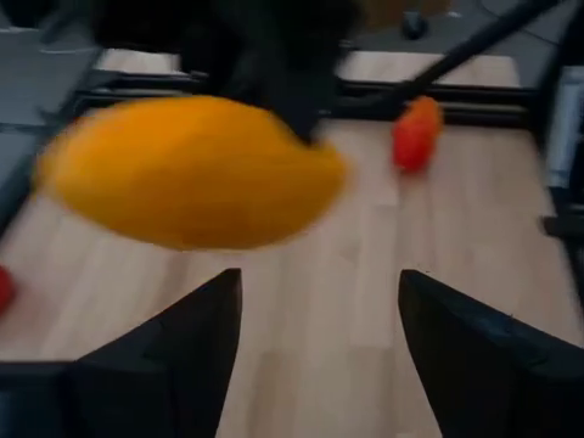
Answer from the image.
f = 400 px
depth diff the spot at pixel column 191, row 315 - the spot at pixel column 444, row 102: -55.5 centimeters
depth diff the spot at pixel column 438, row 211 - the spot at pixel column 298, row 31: 35.3 centimeters
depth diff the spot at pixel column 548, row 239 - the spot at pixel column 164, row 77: -23.1 centimeters
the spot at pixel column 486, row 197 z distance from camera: 52.6 centimeters
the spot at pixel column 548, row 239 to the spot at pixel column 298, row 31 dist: 46.0 centimeters
